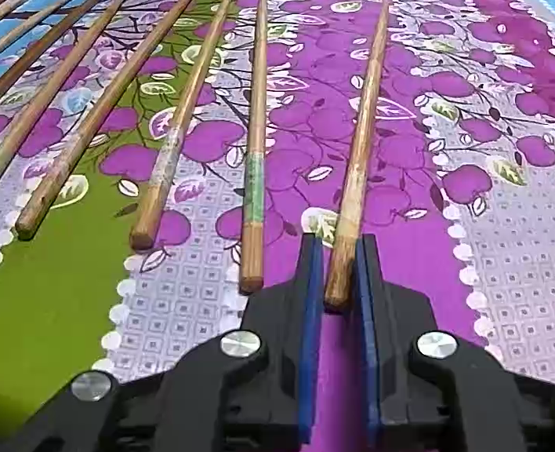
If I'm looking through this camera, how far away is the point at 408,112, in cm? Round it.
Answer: 19 cm
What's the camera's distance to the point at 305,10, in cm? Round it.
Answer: 28 cm
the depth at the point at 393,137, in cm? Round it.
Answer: 18 cm
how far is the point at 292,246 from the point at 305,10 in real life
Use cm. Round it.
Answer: 19 cm
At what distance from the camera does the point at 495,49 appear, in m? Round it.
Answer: 0.24 m
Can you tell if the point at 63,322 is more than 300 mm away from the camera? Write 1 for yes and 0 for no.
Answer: 0
